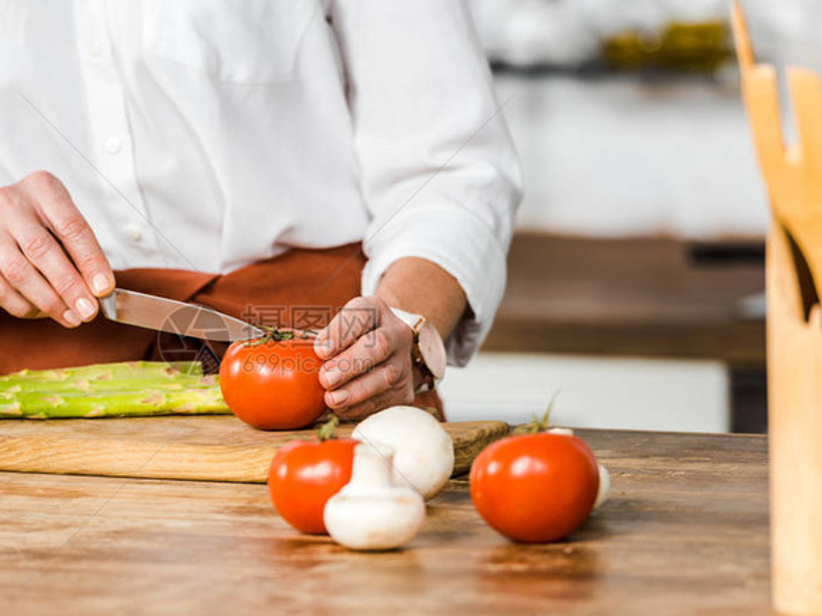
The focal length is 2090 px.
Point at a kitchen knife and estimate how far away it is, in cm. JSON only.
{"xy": [175, 317], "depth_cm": 120.1}
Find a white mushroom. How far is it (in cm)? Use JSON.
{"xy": [373, 505], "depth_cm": 95.3}
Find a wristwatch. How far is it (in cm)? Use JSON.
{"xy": [424, 349], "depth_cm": 117.3}
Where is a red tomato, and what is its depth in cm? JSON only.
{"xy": [535, 485], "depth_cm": 94.7}
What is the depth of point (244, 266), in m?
1.305
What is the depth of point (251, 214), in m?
1.282
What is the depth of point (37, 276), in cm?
116.2
